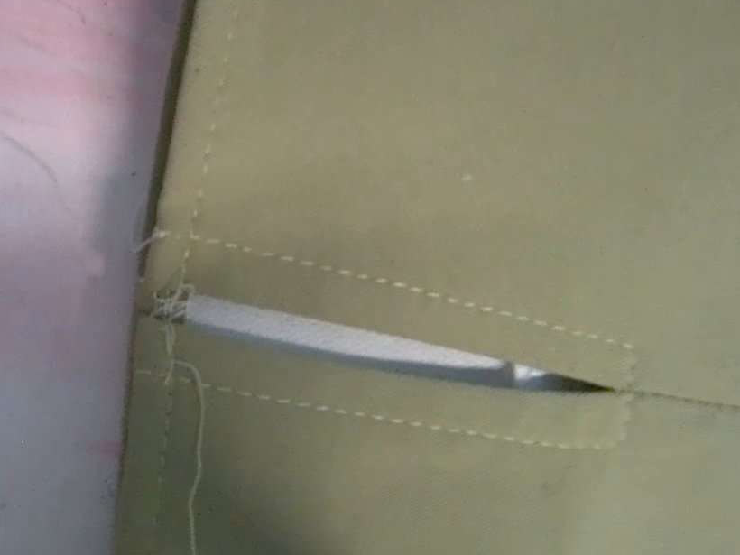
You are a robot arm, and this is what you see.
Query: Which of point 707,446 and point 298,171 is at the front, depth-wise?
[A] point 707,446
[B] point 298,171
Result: B
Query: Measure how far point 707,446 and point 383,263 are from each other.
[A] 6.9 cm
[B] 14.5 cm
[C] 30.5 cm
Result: A
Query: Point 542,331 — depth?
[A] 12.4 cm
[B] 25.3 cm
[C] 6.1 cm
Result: A
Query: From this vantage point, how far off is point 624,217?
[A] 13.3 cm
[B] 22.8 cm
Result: A
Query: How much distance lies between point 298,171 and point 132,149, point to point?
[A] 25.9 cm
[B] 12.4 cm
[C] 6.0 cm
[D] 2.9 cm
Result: D
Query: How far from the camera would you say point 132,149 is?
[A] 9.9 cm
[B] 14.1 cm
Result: A
